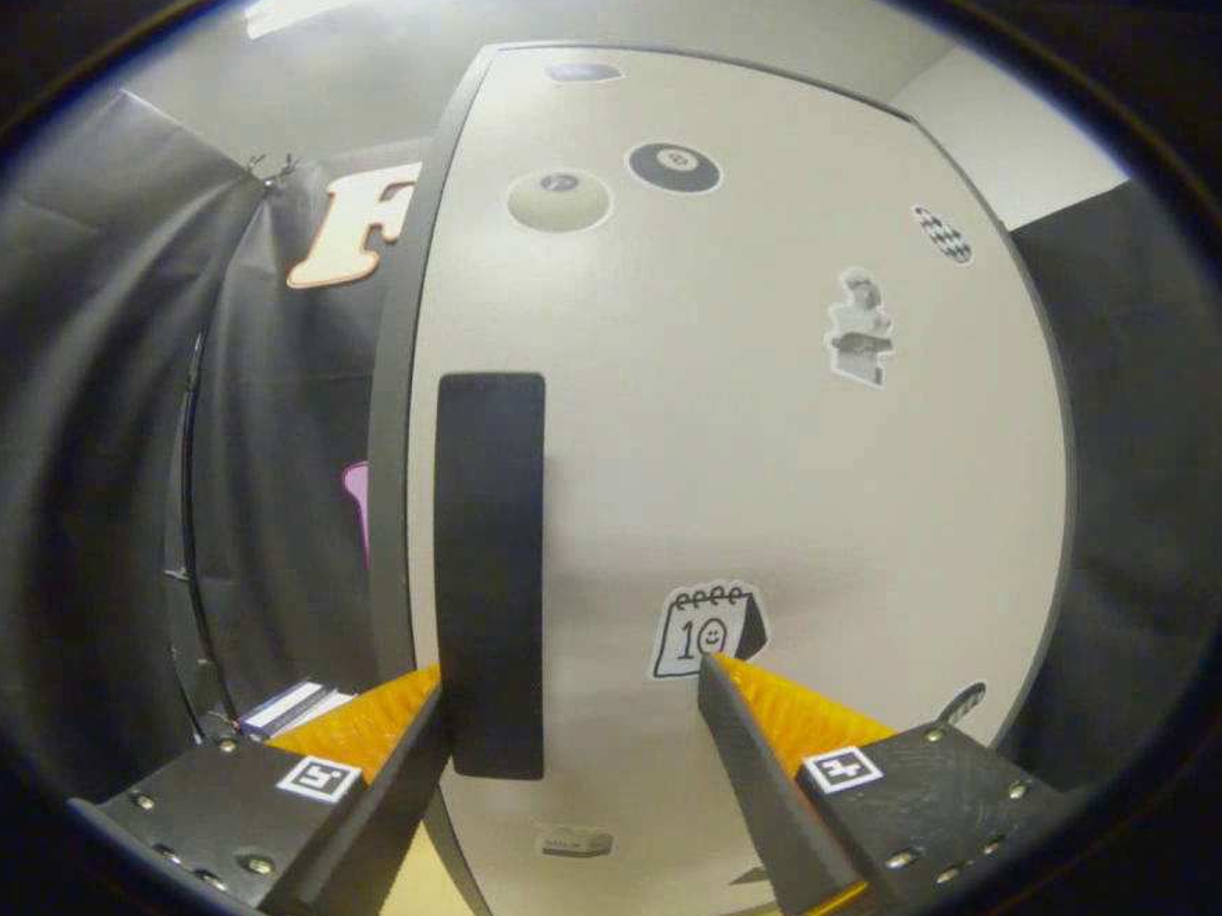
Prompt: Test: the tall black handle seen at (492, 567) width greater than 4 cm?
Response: no

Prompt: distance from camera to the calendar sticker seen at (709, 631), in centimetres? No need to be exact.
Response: 16 cm

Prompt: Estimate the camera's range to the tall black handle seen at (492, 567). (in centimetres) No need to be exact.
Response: 12 cm

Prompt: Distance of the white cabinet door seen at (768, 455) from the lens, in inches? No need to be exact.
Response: 6 in

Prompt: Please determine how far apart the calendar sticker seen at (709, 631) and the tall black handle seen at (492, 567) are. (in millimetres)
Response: 88 mm

